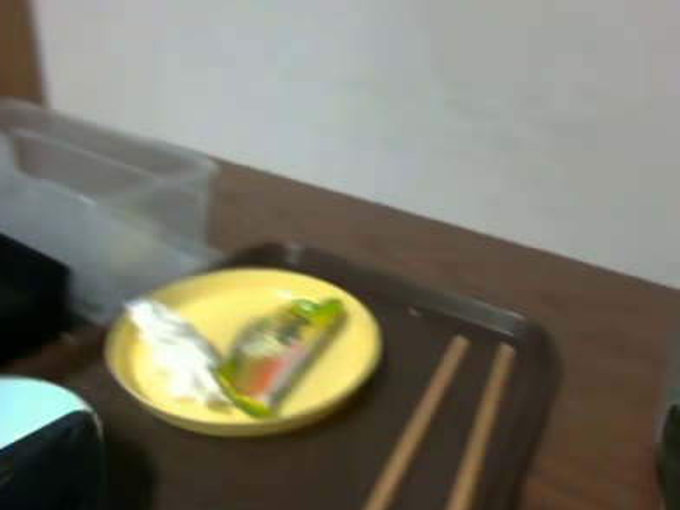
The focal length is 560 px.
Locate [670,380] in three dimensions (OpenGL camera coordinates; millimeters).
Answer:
(236, -90, -388)

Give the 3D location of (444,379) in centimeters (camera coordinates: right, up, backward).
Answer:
(7.5, -8.8, -39.8)

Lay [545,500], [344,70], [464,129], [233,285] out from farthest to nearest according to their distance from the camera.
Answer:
[344,70]
[464,129]
[233,285]
[545,500]

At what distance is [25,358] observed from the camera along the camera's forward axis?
400mm

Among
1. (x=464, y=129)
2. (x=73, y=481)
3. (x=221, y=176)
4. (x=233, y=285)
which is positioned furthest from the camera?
(x=221, y=176)

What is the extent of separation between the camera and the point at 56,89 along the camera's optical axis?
0.98m

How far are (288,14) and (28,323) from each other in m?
0.47

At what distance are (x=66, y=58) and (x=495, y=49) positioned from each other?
0.72 m

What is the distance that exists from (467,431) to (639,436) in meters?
0.12

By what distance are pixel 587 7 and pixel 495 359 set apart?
1.116ft

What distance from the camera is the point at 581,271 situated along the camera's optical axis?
569 mm

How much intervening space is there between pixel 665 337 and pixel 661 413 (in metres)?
0.12

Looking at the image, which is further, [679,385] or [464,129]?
[464,129]

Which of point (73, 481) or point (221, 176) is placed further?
point (221, 176)

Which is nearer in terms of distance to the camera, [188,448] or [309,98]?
[188,448]

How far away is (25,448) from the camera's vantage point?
7.9 centimetres

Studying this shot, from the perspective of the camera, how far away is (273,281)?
18.76 inches

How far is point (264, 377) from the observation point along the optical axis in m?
0.38

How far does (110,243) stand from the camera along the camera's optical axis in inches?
16.99

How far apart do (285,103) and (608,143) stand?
0.39 metres

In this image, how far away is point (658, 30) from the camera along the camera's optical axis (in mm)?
483

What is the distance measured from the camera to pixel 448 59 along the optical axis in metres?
0.59

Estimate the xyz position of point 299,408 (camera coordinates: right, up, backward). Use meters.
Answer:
(-0.025, -0.098, -0.362)
